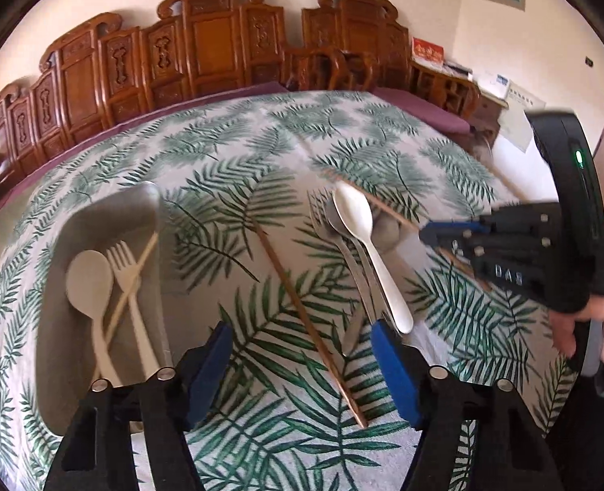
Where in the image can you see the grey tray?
(113, 212)

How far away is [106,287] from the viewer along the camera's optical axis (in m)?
0.160

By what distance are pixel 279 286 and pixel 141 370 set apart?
0.126 meters

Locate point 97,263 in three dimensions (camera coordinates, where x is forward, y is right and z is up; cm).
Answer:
(16.4, -18.2, -1.3)

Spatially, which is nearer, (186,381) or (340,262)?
(186,381)

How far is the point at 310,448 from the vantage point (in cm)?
11.2

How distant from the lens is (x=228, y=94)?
3.002ft

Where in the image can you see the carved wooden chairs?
(206,51)

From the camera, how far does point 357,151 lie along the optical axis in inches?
13.50

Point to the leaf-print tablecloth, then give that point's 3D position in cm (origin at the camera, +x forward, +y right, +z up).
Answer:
(262, 156), at (32.0, -5.3, 12.2)

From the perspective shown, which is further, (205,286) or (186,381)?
(205,286)

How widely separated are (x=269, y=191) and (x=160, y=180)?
0.157m

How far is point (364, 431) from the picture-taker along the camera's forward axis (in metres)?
0.119

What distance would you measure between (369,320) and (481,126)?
162.8 cm

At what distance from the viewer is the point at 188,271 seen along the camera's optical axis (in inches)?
7.67

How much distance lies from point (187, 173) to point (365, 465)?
0.355 metres

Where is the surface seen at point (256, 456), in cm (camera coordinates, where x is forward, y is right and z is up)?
(10.7, -2.8, -12.6)

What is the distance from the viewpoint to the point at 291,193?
266 millimetres

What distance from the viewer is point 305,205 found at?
0.254 meters

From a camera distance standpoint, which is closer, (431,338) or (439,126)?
(431,338)
